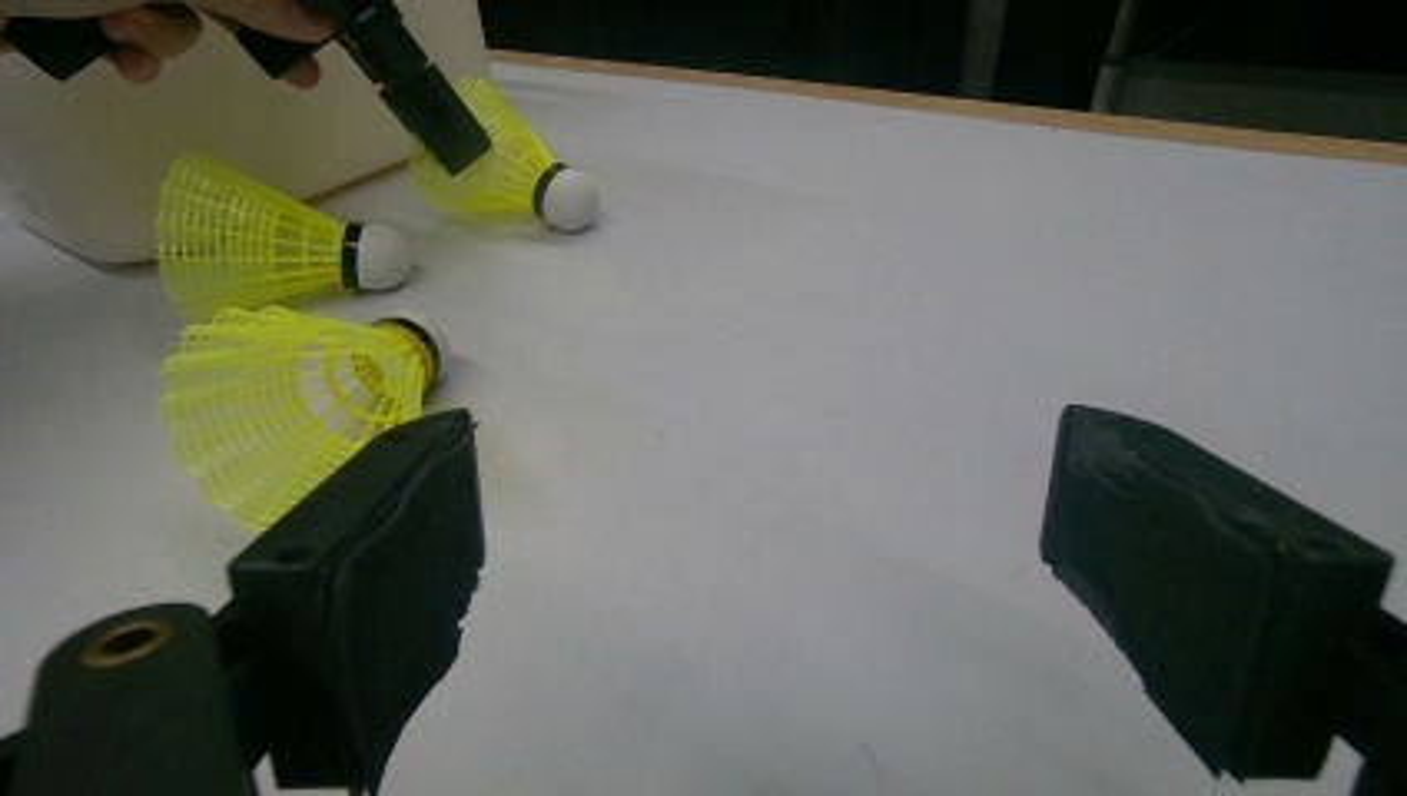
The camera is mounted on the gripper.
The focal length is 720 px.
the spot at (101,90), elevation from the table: 3.0 in.
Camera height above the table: 5.5 in.
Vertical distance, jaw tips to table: 2.6 in.
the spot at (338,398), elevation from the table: 0.7 in.
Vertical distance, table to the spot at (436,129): 2.1 in.
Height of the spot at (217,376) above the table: 1.5 in.
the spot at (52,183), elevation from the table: 1.7 in.
